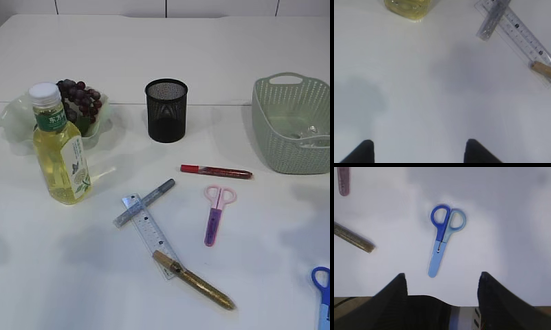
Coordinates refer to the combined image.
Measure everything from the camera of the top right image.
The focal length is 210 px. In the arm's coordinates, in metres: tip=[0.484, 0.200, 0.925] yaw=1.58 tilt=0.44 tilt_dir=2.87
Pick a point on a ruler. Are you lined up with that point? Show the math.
Ruler: at (522, 35)
Where the gripper would land: (401, 128)
Gap right in the image ≈ 0.176 m
Gap up in the image ≈ 0.134 m
Image right, in the arm's axes = (cos(yaw), sin(yaw)) = (cos(1.58), sin(1.58)) = (-0.009, 1.000)
Image up, in the arm's axes = (-sin(yaw), cos(yaw)) = (-1.000, -0.009)
Move = gap right * image right + gap up * image up = 0.176 * (-0.009, 1.000) + 0.134 * (-1.000, -0.009) = (-0.136, 0.175) m
Goal = tip + move = (0.484, 0.200) + (-0.136, 0.175) = (0.348, 0.375) m
Distance to move = sqrt((-0.136)^2 + 0.175^2) = 0.222 m
Lined up (within 0.02 m)? 0.222 >= 0.02, so no
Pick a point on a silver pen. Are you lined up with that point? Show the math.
Silver pen: at (493, 19)
Where the gripper would land: (401, 128)
Gap right in the image ≈ 0.131 m
Gap up in the image ≈ 0.155 m
Image right, in the arm's axes = (cos(yaw), sin(yaw)) = (cos(1.58), sin(1.58)) = (-0.009, 1.000)
Image up, in the arm's axes = (-sin(yaw), cos(yaw)) = (-1.000, -0.009)
Move = gap right * image right + gap up * image up = 0.131 * (-0.009, 1.000) + 0.155 * (-1.000, -0.009) = (-0.156, 0.130) m
Goal = tip + move = (0.484, 0.200) + (-0.156, 0.130) = (0.328, 0.330) m
Distance to move = sqrt((-0.156)^2 + 0.130^2) = 0.203 m
Lined up (within 0.02 m)? 0.203 >= 0.02, so no
